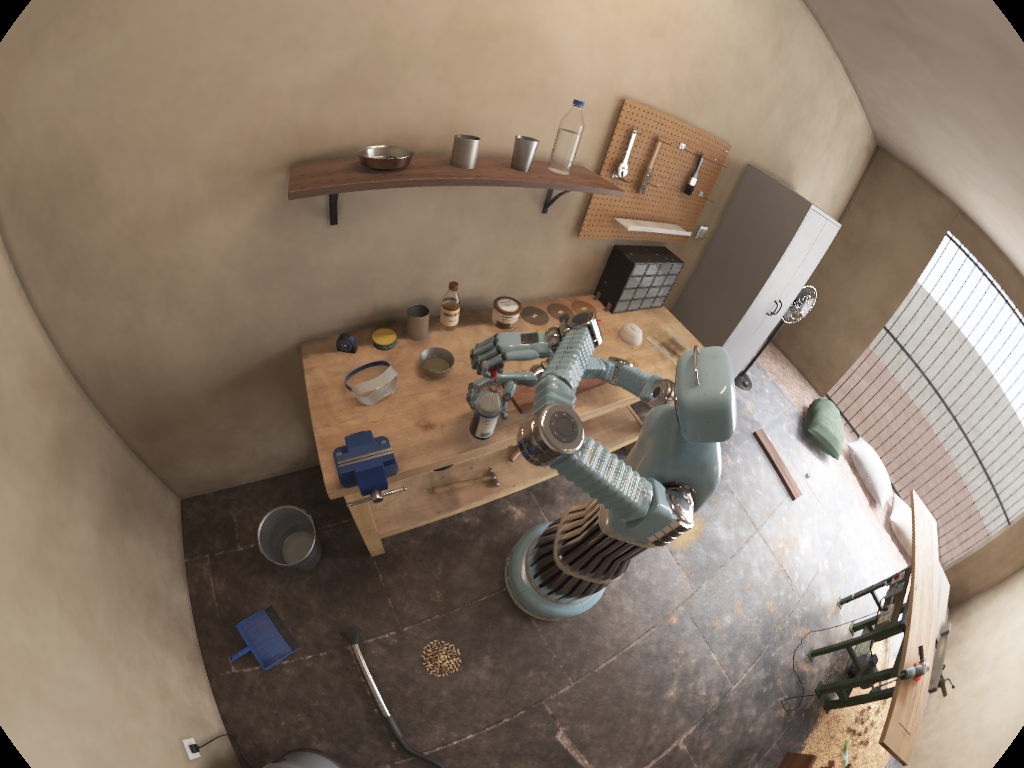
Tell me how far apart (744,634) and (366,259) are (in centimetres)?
270.8

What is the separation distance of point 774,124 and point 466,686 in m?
3.264

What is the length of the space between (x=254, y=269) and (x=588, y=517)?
131.6 cm

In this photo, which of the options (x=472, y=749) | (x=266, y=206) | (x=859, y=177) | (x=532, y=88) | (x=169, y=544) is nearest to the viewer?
(x=266, y=206)

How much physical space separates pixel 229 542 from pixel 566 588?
64.33 inches

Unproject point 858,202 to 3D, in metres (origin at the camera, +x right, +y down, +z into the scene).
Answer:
(3.784, -1.982, 2.426)

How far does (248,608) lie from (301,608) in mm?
282

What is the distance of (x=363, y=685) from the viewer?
113.9 centimetres

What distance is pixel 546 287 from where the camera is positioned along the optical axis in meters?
1.631

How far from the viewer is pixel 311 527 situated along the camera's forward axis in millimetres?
1439

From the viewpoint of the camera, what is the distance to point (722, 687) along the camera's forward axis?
1.324 meters

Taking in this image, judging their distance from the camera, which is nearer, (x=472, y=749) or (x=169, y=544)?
(x=472, y=749)

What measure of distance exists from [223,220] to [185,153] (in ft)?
0.788

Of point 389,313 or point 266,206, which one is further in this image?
point 389,313

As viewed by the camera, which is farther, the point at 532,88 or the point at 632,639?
the point at 632,639

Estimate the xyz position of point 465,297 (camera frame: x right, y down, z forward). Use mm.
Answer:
(-187, -347, 1455)

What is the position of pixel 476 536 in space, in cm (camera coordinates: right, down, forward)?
(-17.9, 76.8, 175.7)

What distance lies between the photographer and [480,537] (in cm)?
175.8

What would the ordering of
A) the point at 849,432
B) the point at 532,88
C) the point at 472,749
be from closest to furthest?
1. the point at 532,88
2. the point at 472,749
3. the point at 849,432

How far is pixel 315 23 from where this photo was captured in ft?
1.618

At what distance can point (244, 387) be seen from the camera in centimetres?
120.2

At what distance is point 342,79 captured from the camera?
65.0 cm

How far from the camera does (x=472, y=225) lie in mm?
1212
